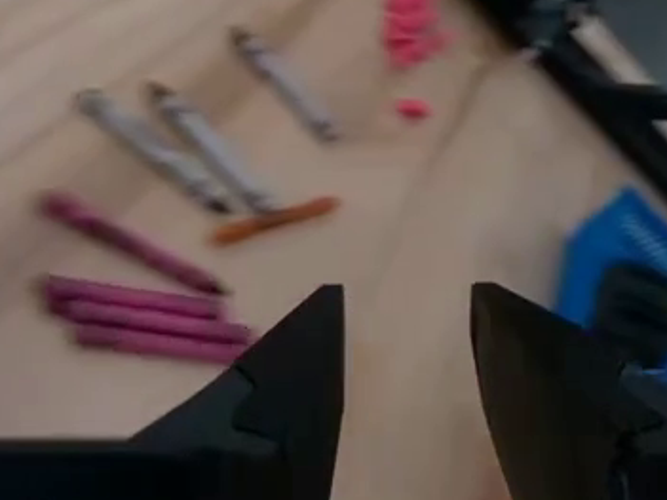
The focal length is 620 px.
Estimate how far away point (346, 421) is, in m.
0.307
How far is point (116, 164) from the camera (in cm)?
29.4
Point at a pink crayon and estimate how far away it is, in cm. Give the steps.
Pixel: (63, 288)
Edge pixels: (44, 294), (220, 300)
Size in the image = √((220 - 44)² + (300 - 294)²) = 176 px
True size ≈ 7.5 cm
Depth = focal length · true size / size in the image = 620 · 7.5 / 176 = 26.4 cm
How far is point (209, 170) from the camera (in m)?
0.323
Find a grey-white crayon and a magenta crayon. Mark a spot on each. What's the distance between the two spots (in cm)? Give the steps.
Grey-white crayon: pixel (128, 130), depth ≈ 30.3 cm
Magenta crayon: pixel (63, 208), depth ≈ 26.7 cm
Offset across the image ≈ 4.1 cm
Depth offset = 30.3 - 26.7 = 3.6 cm
Distance = √(offset across the image² + depth offset²) = √(4.1² + 3.6²) = 5.5 cm
